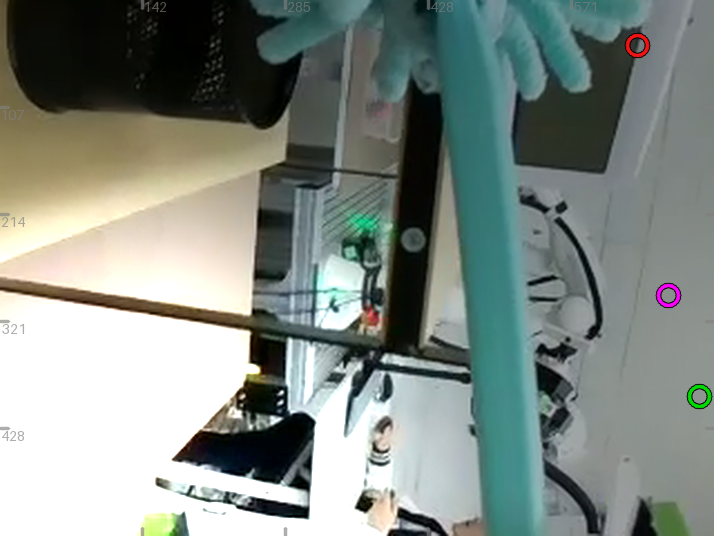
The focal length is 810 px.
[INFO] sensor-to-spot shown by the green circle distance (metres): 3.4
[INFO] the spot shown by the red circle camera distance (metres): 0.3
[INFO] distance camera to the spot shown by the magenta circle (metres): 3.3
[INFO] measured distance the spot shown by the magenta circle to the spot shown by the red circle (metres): 3.3
